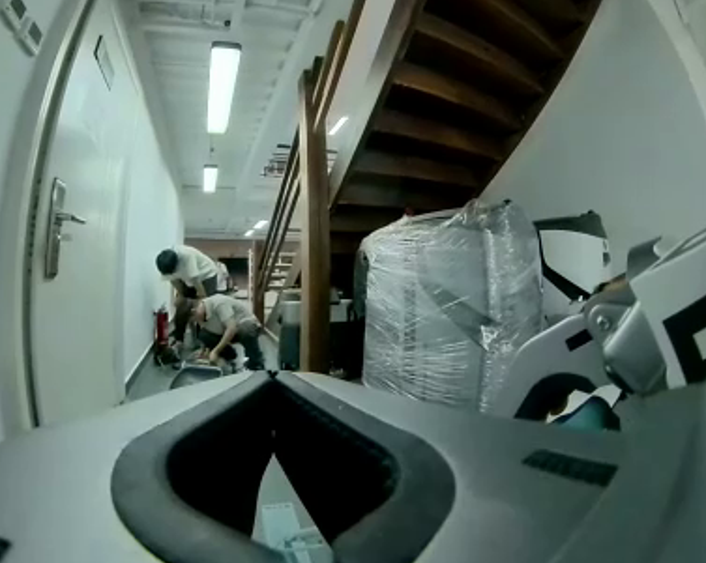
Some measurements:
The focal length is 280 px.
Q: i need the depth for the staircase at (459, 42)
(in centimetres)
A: 141
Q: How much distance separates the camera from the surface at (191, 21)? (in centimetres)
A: 131
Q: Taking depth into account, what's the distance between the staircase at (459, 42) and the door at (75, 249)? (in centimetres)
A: 251
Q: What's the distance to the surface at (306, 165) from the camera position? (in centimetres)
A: 212
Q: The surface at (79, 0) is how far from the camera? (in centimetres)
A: 43
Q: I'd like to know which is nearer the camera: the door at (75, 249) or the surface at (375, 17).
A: door at (75, 249)
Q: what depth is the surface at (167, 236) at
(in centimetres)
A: 349
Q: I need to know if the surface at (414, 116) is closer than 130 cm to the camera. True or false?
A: false
